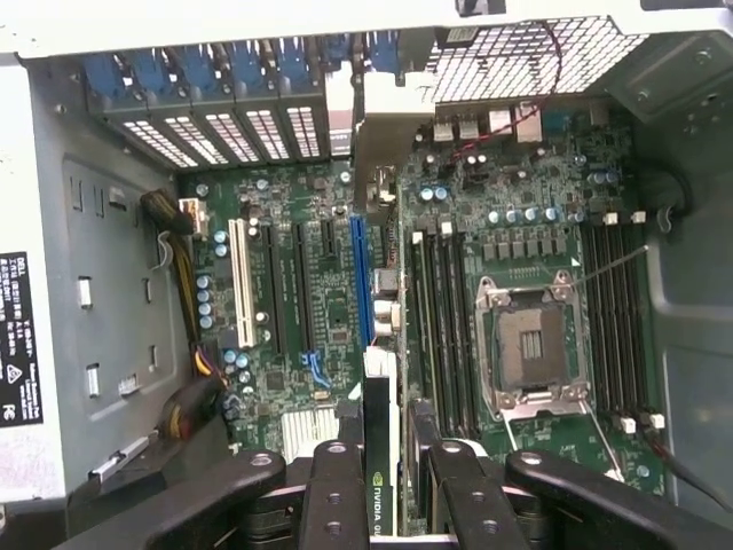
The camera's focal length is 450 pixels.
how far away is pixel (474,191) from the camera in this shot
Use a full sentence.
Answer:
From the lens, pixel (474,191) is about 319 mm away.
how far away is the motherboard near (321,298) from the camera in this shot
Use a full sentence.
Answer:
From the lens, the motherboard near (321,298) is about 313 mm away.
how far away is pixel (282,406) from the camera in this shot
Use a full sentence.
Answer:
From the lens, pixel (282,406) is about 311 mm away.
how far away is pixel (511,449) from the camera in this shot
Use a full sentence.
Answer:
From the lens, pixel (511,449) is about 317 mm away.
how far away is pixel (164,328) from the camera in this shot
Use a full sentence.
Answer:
From the lens, pixel (164,328) is about 271 mm away.
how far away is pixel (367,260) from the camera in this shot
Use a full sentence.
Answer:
From the lens, pixel (367,260) is about 312 mm away.
